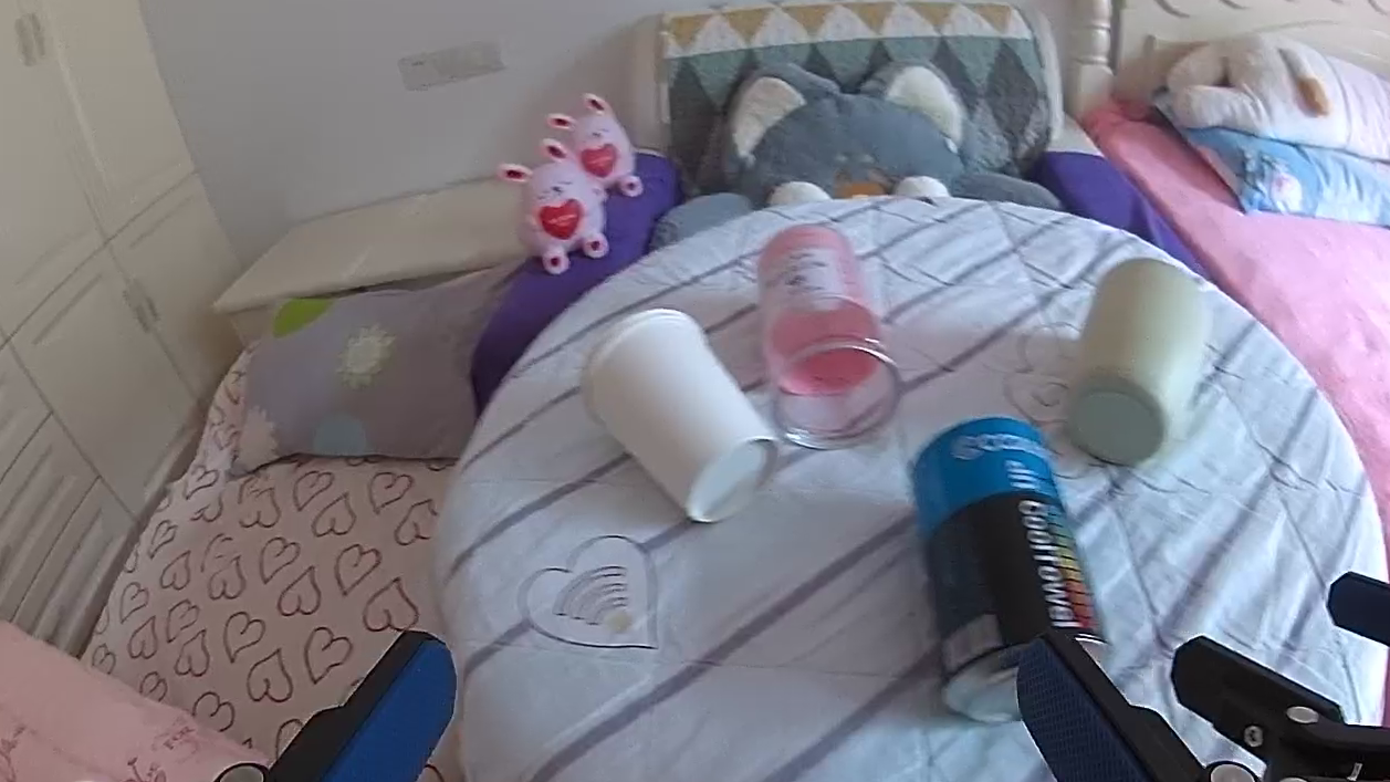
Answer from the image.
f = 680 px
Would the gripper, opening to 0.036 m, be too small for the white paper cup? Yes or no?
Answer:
Yes.
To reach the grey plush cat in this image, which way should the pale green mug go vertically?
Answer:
Up.
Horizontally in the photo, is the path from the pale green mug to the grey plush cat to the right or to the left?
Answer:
Left.
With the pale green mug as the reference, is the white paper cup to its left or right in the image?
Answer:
Left.
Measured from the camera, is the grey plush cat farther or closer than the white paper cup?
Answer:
Farther.
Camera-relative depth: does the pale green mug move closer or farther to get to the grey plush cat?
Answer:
Farther.
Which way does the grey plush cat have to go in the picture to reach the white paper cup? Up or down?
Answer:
Down.
